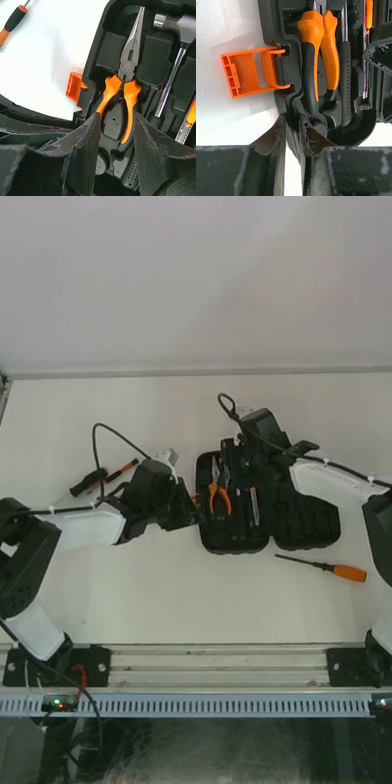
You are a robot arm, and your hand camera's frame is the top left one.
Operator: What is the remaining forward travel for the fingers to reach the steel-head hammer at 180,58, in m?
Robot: 0.050 metres from the fingertips.
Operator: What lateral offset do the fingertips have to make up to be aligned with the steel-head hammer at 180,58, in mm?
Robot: Approximately 63 millimetres right.
